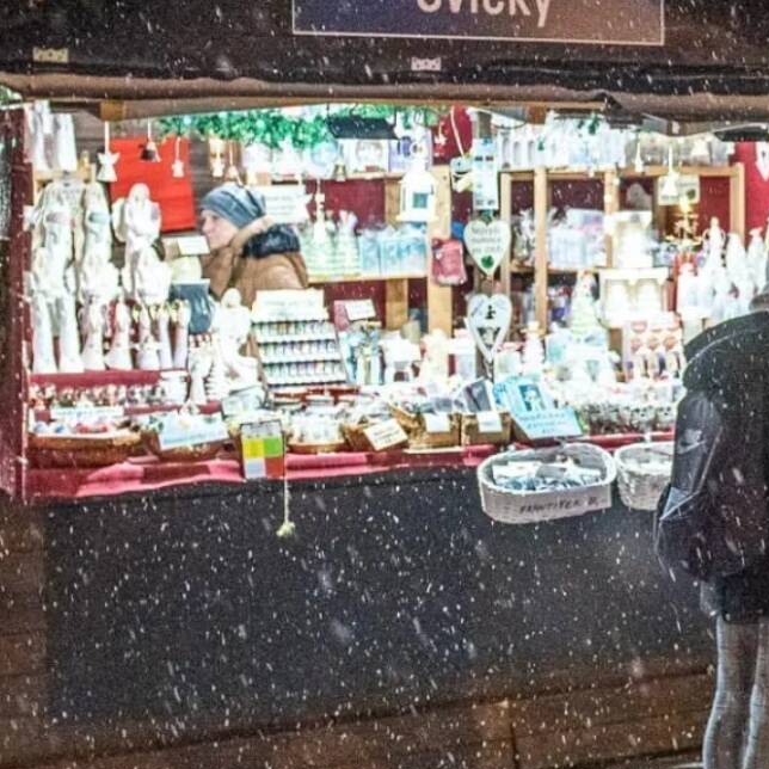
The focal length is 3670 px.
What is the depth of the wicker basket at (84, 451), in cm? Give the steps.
Edges: (27, 451), (141, 447)
Actual span ~ 39.7 cm
Span in pixels = sqrt((141 - 27)**2 + (451 - 447)**2) = 114 px
Distance from the camera = focal length * actual span / span in pixels = 3670 * 39.7 / 114 = 1278.1 cm
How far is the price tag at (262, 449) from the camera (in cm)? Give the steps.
Edges: (263, 419), (263, 478)
Actual span ~ 21.3 cm
Span in pixels = 478 - 419 = 59 px
Distance from the camera = focal length * actual span / span in pixels = 3670 * 21.3 / 59 = 1324.9 cm
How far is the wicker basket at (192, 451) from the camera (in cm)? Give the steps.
Edges: (141, 438), (225, 447)
Actual span ~ 30.0 cm
Span in pixels = sqrt((225 - 141)**2 + (447 - 438)**2) = 84 px
Distance from the camera = focal length * actual span / span in pixels = 3670 * 30.0 / 84 = 1310.7 cm
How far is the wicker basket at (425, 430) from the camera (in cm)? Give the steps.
Edges: (393, 418), (461, 418)
Actual span ~ 26.0 cm
Span in pixels = 461 - 393 = 68 px
Distance from the camera = focal length * actual span / span in pixels = 3670 * 26.0 / 68 = 1403.2 cm
